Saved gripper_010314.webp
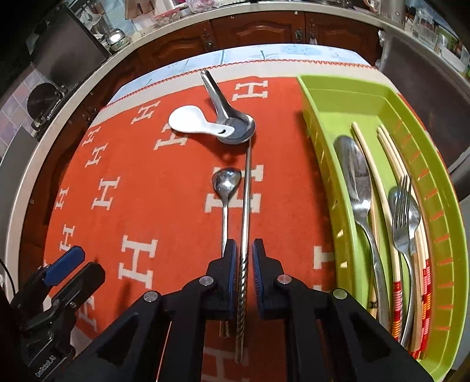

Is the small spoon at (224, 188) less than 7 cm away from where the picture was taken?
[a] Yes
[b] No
b

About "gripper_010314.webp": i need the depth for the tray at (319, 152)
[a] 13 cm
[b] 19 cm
a

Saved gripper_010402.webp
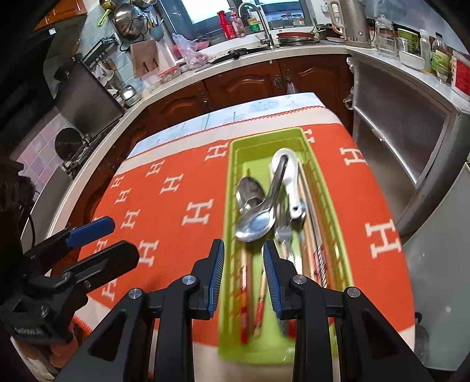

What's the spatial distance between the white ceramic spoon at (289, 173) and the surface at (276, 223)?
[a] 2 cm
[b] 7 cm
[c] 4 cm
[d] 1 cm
b

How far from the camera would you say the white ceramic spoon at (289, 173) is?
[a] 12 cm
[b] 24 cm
b

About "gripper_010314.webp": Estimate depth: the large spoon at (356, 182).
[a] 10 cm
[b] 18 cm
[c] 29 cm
a

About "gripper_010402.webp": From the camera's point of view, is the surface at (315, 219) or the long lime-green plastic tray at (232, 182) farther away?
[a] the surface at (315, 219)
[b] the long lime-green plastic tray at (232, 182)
b

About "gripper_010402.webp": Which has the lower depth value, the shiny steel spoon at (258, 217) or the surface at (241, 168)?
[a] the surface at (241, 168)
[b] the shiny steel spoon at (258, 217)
b

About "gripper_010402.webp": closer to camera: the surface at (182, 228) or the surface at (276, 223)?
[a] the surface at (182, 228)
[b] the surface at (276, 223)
b

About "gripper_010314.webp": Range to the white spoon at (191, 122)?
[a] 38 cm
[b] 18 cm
b

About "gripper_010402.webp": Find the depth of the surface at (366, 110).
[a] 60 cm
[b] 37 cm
a

